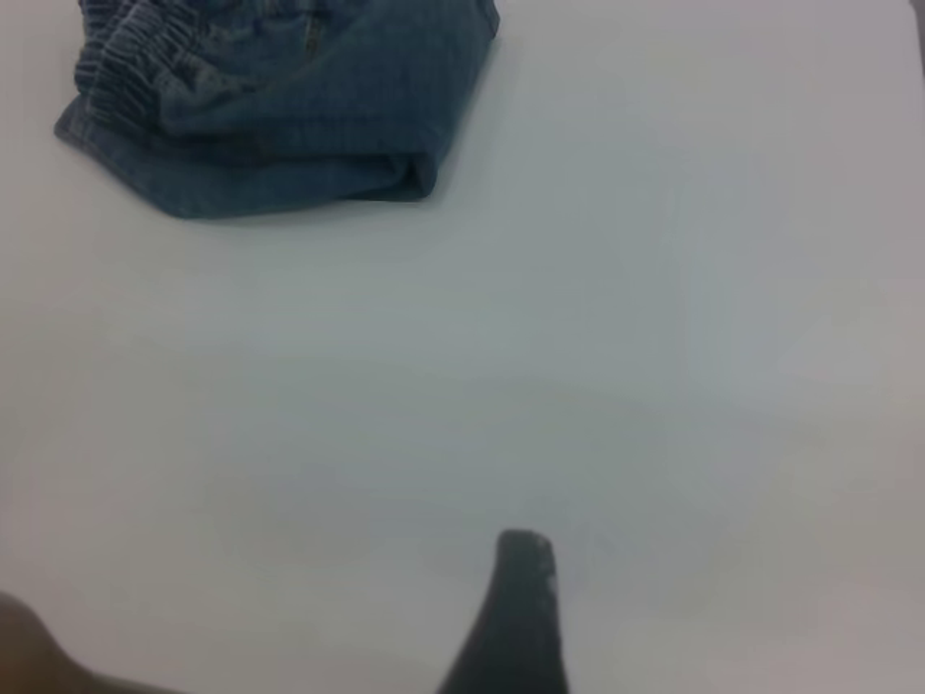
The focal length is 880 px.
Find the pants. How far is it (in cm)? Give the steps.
Location: (282, 101)
Endpoints: (65, 109), (464, 109)
Size in pixels = 464 - 65 = 399 px
True size: about 26.3 cm
Depth = focal length * true size / size in pixels = 880 * 26.3 / 399 = 58.0 cm
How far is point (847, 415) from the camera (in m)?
0.45
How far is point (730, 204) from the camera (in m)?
0.53
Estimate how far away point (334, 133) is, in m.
0.53
